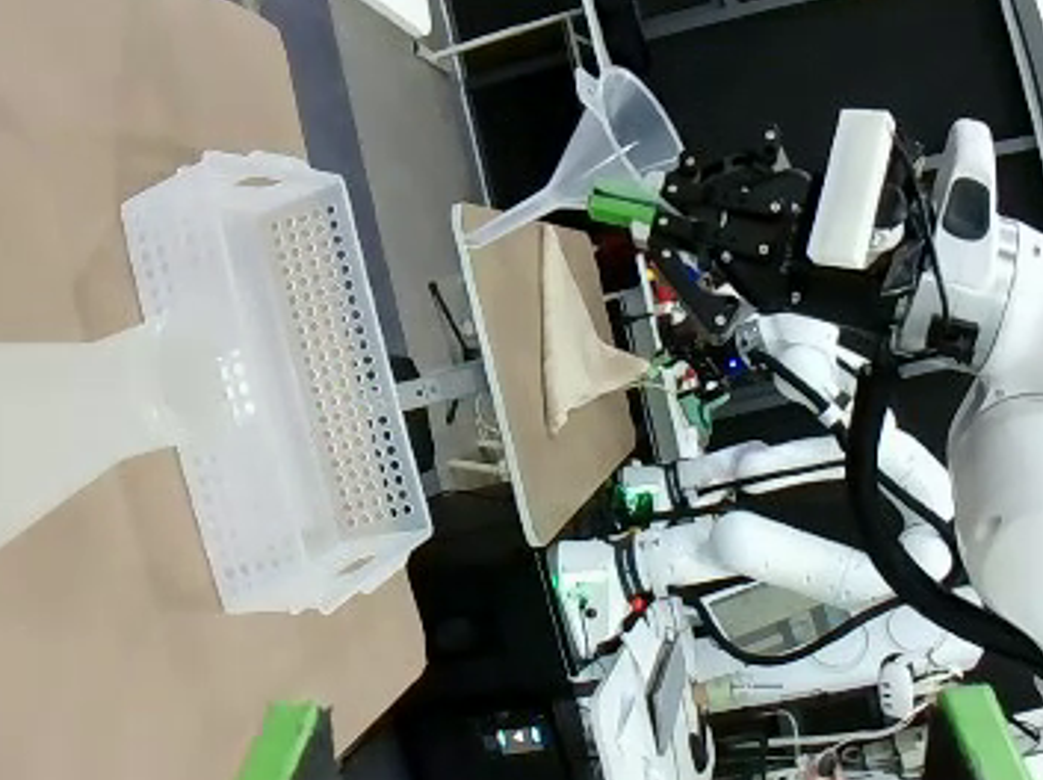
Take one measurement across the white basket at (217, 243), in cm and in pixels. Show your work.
Physical size ≈ 28.8 cm
Edges: (220, 155), (334, 605)
Apparent size = √((334 - 220)² + (605 - 155)²) = 464 px
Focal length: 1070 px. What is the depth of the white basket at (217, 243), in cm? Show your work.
Distance = focal length × physical size / apparent size = 1070 × 28.8 / 464 = 66.4 cm
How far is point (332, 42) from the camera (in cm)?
337.0
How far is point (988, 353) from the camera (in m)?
0.53
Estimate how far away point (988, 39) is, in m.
4.31
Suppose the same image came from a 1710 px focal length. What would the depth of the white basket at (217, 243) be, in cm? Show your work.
Distance = focal length × physical size / apparent size = 1710 × 28.8 / 464 = 106.1 cm
